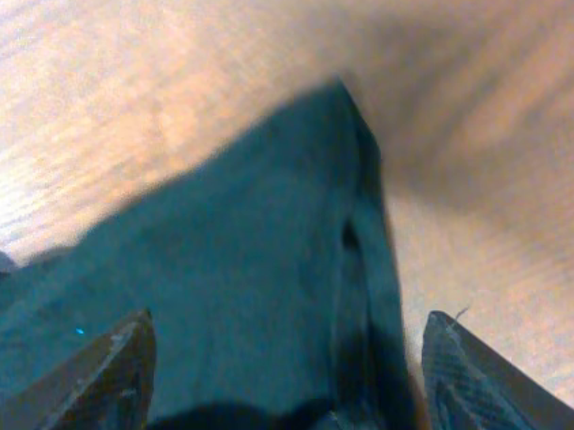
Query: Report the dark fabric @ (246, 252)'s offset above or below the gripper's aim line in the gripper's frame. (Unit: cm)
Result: down 5.6
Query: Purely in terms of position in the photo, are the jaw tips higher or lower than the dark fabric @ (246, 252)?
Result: lower
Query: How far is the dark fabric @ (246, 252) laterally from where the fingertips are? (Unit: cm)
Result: left 2.3
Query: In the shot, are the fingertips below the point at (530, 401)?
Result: no
